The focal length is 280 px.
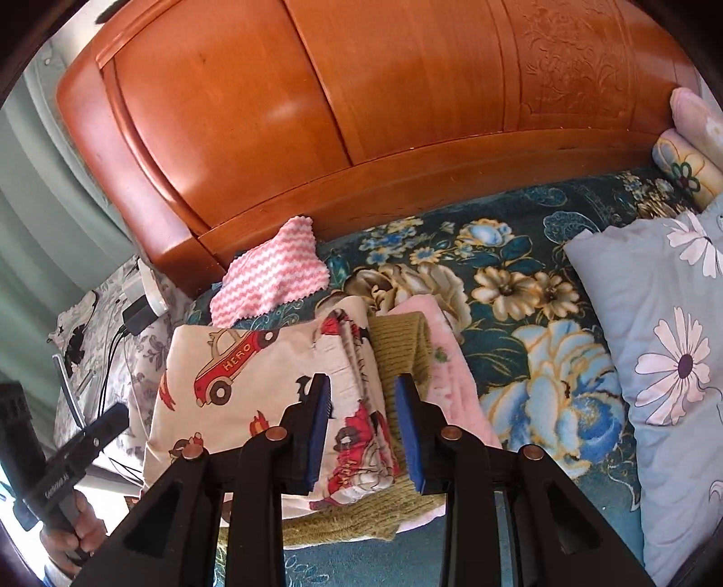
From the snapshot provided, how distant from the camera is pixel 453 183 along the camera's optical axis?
1.356 ft

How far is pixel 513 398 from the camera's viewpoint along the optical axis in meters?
0.26

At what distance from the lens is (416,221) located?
1.424ft

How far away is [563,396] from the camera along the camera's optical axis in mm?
233

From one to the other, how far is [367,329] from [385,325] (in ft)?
0.07

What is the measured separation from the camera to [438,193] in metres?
0.43

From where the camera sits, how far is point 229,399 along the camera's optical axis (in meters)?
0.20

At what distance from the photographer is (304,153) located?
0.35 metres

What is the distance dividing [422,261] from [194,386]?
0.33m

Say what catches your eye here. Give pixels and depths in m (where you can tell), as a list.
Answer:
- pink garment [452, 375]: 0.243 m
- olive knitted sweater [402, 343]: 0.197 m
- grey daisy-print pillow [655, 339]

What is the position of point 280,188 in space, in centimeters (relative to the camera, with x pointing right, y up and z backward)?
(-12.5, 19.1, -38.9)

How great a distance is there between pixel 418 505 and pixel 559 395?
0.20 m

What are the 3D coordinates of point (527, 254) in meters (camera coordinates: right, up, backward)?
(0.231, 0.080, -0.334)

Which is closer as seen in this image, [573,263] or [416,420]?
[416,420]

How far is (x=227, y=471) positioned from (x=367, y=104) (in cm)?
42.0

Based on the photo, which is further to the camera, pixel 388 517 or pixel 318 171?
pixel 318 171

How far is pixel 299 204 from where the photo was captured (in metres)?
0.42
